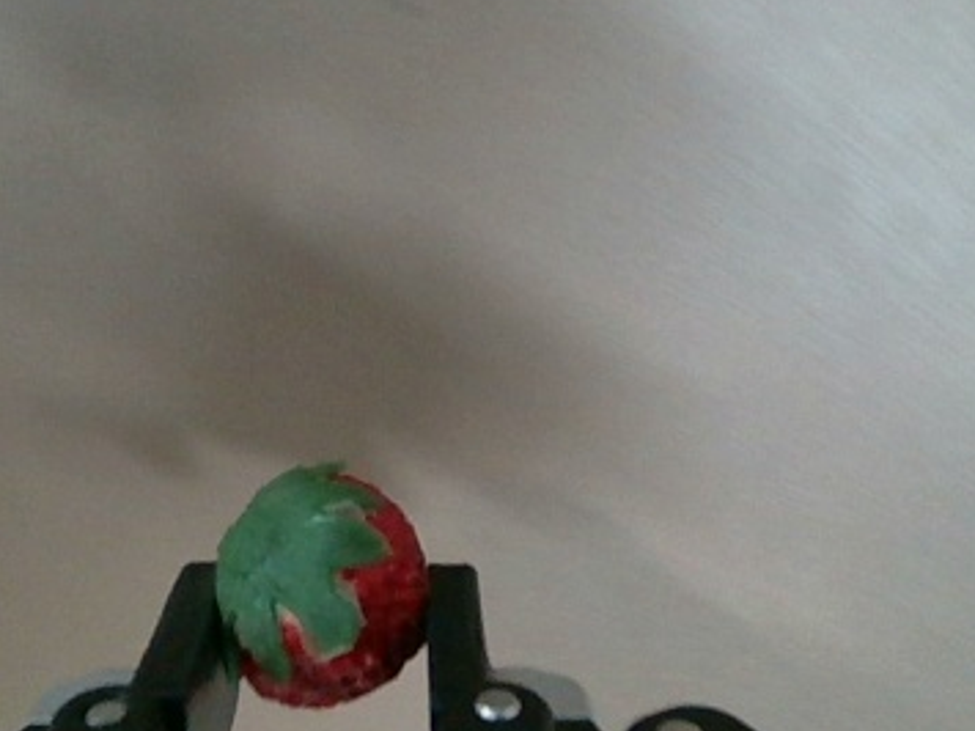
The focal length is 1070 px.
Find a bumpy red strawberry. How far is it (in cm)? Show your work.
Position in the image: (322, 575)
Opposite edges: (284, 473), (361, 693)
Size in the image = √((361 − 284)² + (693 − 473)²) = 233 px
Physical size ≈ 3.2 cm
Distance = focal length × physical size / size in the image = 1070 × 3.2 / 233 = 14.7 cm
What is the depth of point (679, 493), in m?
0.191
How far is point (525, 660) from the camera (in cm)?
20.2
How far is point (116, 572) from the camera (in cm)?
21.0
